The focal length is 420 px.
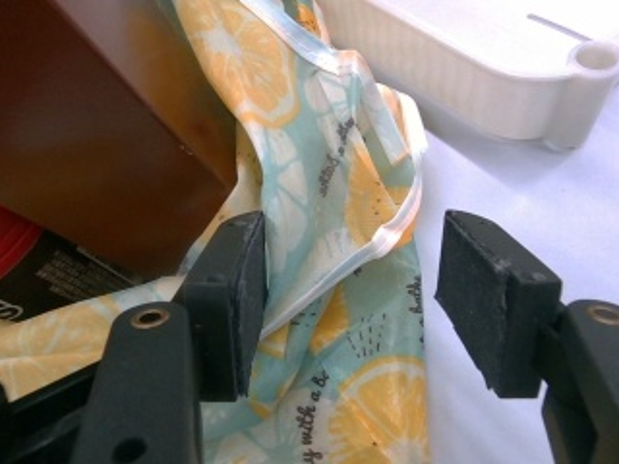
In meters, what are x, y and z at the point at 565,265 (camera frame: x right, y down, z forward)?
(0.088, 0.012, 0.139)

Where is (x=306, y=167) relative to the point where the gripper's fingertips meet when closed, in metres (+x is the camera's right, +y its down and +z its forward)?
(-0.015, -0.025, 0.011)

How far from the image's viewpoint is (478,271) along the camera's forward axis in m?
0.08

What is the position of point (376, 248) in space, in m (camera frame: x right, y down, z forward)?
(0.020, 0.005, 0.125)

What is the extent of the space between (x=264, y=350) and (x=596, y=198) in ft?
0.42

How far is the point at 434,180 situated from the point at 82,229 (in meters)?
0.13

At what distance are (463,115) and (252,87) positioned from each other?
0.10m

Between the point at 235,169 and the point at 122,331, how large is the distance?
0.07 meters

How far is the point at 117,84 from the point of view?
8.8cm

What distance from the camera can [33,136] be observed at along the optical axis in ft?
0.31

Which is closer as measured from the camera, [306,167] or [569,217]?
[306,167]

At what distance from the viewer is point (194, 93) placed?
121 millimetres

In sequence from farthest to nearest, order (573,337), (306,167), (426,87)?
(426,87) → (306,167) → (573,337)

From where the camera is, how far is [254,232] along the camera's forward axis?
0.09 m

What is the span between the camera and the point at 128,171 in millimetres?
108

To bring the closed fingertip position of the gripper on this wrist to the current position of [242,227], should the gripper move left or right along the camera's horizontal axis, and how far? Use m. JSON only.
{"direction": "left", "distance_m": 0.029}

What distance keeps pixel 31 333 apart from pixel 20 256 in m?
0.04

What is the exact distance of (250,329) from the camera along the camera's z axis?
3.27 inches

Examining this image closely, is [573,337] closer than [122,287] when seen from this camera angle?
Yes

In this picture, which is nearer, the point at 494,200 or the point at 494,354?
the point at 494,354

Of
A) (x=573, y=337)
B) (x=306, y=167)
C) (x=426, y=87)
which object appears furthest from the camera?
(x=426, y=87)

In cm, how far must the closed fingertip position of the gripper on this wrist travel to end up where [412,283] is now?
3.7

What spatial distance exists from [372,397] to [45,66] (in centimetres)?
11.4

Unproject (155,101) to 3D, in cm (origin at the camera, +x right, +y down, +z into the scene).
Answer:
(-3.5, -3.0, 9.6)

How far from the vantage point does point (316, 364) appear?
13.3 cm

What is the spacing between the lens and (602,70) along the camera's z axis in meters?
0.13

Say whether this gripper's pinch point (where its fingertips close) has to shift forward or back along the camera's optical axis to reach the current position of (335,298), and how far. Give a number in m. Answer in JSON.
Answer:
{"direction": "forward", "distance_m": 0.032}
